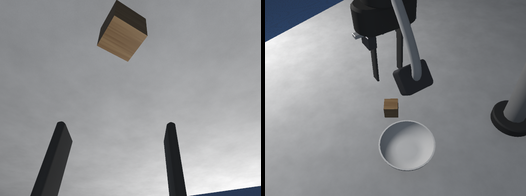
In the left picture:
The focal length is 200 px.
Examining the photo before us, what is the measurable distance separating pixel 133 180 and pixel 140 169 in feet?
0.219

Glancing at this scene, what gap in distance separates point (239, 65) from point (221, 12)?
7.6 cm

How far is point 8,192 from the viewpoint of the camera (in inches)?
21.42

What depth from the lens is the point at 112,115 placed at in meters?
0.299

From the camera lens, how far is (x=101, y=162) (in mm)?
417

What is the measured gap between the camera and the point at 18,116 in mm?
303

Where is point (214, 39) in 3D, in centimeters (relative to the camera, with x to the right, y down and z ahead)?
(8.9, -6.1, 20.5)

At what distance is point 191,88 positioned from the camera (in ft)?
0.845

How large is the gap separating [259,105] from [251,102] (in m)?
0.014

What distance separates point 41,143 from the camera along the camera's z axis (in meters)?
0.360

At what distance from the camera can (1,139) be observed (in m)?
0.348

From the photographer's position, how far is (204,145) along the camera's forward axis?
36.7 centimetres

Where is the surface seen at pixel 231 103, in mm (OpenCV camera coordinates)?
(145, 8, 279)

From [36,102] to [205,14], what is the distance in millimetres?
238

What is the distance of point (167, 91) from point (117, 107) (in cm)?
7.7

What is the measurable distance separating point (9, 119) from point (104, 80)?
6.77 inches

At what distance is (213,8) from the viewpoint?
0.181 metres

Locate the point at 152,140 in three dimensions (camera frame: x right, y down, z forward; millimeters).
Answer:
(40, 76, 352)
